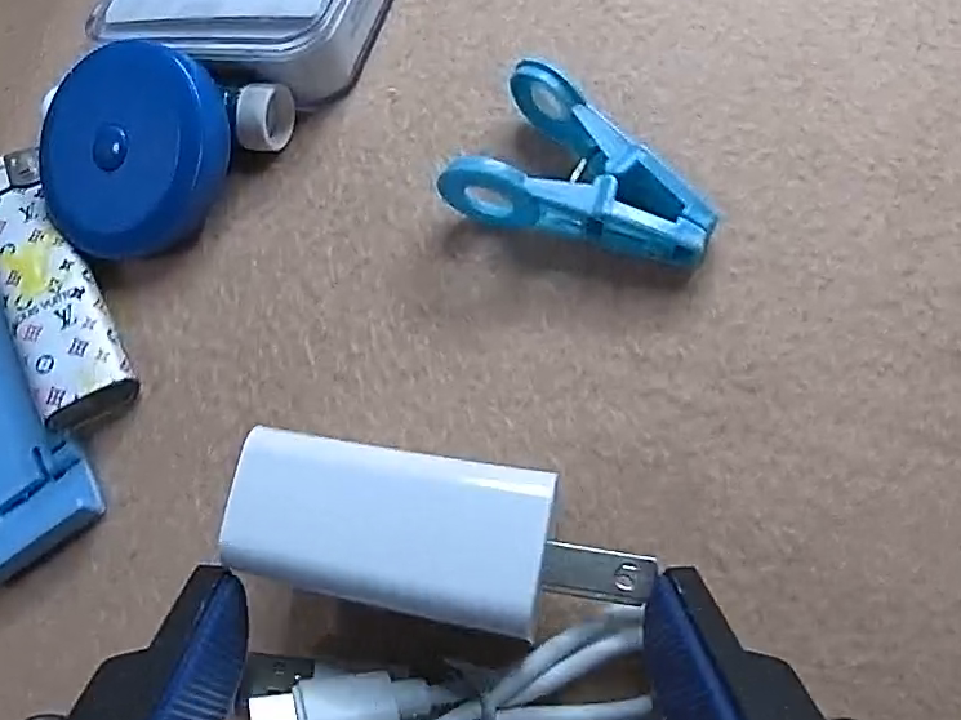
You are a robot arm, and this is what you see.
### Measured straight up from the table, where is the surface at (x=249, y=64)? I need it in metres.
0.018 m.

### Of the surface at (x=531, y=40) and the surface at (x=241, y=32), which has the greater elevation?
The surface at (x=241, y=32).

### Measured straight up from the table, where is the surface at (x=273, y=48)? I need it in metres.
0.021 m.

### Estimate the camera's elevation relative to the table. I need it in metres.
0.140 m.

